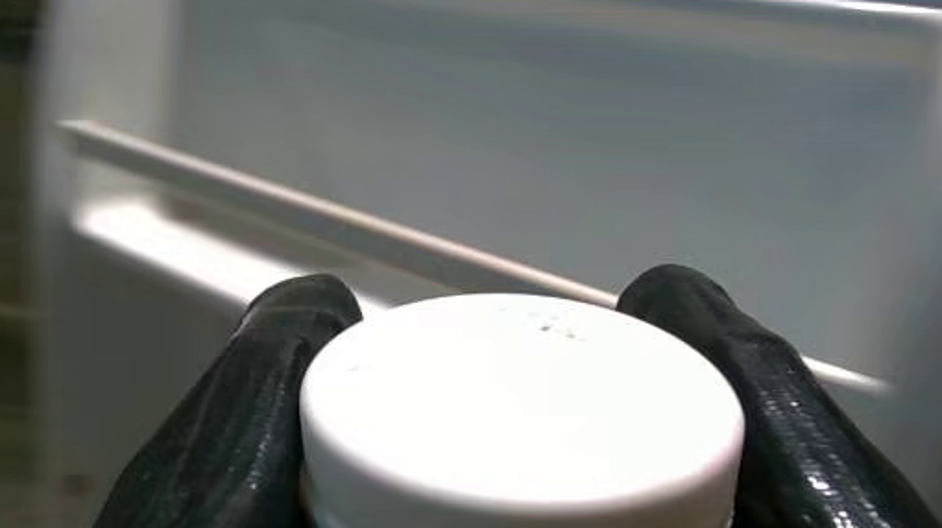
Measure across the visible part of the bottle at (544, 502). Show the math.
Physical span ≈ 3.5 cm
Endpoints: (305, 502), (732, 502)
Span in pixels = 732 - 305 = 427 px
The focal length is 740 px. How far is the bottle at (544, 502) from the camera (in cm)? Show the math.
Distance = focal length * physical span / span in pixels = 740 * 3.5 / 427 = 6.1 cm
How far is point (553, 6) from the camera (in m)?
0.28
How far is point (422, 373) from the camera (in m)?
0.07
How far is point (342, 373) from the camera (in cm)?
6.7
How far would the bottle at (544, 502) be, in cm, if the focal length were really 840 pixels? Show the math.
Distance = focal length * physical span / span in pixels = 840 * 3.5 / 427 = 6.9 cm
